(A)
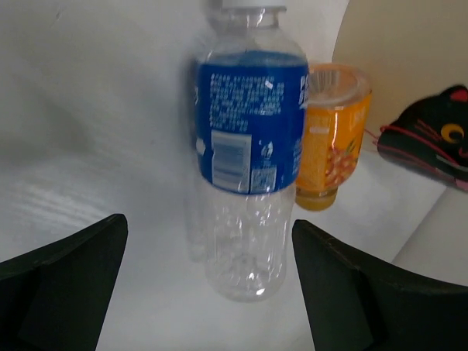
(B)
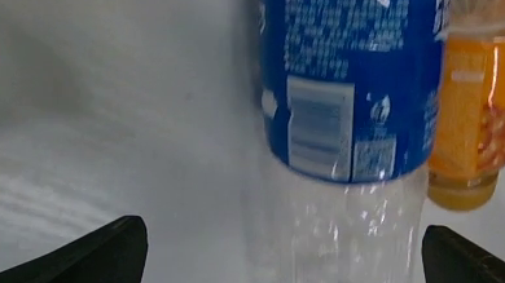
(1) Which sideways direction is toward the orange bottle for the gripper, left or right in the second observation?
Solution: Right.
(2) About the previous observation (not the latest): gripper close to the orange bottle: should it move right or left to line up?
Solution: Right.
